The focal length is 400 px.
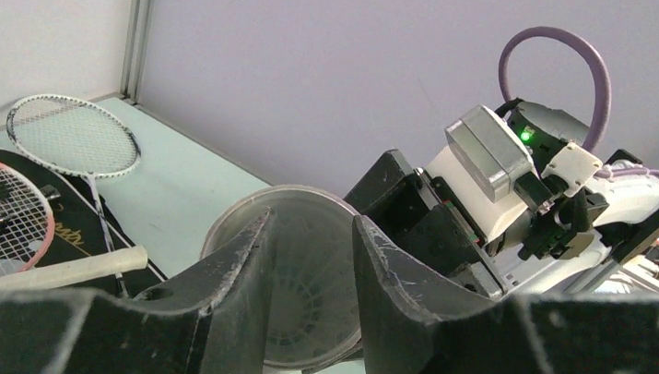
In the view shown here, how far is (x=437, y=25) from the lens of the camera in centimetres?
65.4

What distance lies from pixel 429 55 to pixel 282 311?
2.031 ft

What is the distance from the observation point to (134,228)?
0.581 meters

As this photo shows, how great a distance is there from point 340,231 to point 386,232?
4.96 inches

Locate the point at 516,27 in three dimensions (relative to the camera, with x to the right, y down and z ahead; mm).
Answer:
(294, -251, 619)

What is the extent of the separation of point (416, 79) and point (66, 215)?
1.936 feet

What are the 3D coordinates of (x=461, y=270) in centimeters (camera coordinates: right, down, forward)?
(7.5, 4.7, 22.8)

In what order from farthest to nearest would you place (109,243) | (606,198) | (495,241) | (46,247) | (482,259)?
(109,243) → (46,247) → (606,198) → (495,241) → (482,259)

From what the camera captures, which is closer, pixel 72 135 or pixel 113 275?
pixel 113 275

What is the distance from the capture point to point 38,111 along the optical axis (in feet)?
2.267

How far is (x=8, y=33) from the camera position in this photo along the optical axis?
1.942 feet

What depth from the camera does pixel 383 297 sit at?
88 millimetres

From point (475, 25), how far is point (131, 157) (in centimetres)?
63.0

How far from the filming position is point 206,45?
0.805 metres

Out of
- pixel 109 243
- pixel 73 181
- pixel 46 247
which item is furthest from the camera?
pixel 73 181

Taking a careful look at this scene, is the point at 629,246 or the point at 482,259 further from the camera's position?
the point at 629,246

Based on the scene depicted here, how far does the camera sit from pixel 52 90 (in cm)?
71.9

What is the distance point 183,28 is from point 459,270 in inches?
30.85

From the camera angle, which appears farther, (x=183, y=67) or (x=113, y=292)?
(x=183, y=67)

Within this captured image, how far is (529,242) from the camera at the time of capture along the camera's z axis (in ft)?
1.081

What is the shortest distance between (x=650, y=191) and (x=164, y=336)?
0.519 metres

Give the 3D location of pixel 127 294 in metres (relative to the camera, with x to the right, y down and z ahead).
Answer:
(-0.242, 0.128, 0.469)

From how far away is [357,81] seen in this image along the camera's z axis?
738mm
